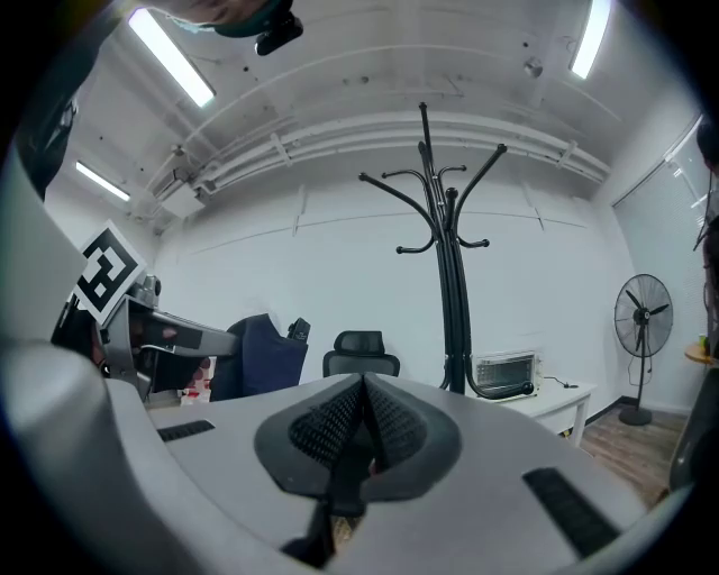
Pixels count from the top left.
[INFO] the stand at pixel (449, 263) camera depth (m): 0.34
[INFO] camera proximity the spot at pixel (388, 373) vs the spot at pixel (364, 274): spot at pixel (388, 373)
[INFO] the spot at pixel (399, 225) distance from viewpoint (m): 1.47
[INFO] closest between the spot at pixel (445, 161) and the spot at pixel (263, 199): spot at pixel (445, 161)
